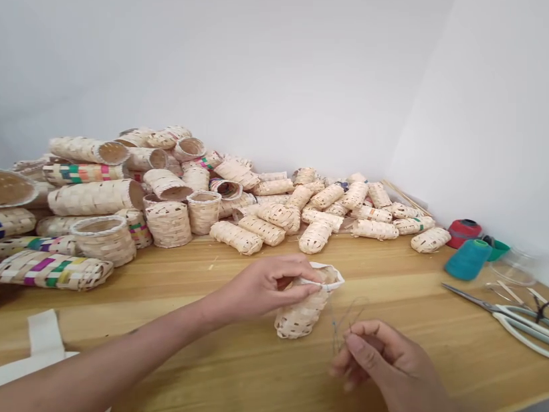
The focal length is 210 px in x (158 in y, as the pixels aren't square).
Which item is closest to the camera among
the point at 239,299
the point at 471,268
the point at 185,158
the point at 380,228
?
the point at 239,299

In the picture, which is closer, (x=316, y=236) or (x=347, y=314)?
(x=347, y=314)

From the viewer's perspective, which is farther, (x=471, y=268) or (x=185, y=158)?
(x=185, y=158)

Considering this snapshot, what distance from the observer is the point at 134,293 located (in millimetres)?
356

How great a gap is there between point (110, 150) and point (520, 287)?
0.923 metres

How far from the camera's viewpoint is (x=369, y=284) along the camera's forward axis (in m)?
0.373

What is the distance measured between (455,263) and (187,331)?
466 millimetres

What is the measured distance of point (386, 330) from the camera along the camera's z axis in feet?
0.690

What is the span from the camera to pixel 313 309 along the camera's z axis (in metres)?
0.259

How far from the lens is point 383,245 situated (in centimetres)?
49.0

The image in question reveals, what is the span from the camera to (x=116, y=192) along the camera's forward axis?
439 millimetres

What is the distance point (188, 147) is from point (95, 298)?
47.1cm

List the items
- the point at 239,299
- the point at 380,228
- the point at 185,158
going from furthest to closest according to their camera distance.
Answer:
the point at 185,158
the point at 380,228
the point at 239,299

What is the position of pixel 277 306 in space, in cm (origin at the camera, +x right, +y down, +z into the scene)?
(0.5, 13.5, 22.6)

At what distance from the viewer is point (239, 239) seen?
0.438 m

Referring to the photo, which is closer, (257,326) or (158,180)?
(257,326)

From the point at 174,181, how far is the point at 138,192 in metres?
0.094

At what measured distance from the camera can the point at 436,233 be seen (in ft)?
1.543

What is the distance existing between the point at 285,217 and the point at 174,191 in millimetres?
268

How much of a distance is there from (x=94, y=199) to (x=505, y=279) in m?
0.839

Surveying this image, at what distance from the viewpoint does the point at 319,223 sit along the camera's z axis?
0.496m

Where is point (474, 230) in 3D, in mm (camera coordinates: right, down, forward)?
(494, 81, 453)

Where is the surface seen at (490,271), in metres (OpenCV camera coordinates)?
(0.480, 0.197, 0.411)
